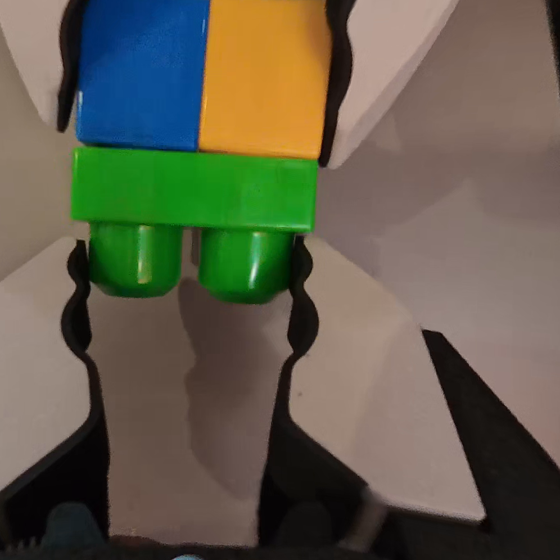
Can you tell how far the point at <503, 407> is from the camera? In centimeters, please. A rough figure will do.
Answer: 8 cm.
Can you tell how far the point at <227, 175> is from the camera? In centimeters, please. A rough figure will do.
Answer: 11 cm.
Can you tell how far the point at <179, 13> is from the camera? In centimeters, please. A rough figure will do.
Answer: 11 cm.
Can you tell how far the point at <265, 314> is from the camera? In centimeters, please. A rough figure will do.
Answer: 20 cm.
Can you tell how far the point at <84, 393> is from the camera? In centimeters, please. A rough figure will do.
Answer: 7 cm.
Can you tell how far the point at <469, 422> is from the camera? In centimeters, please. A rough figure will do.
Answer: 8 cm.
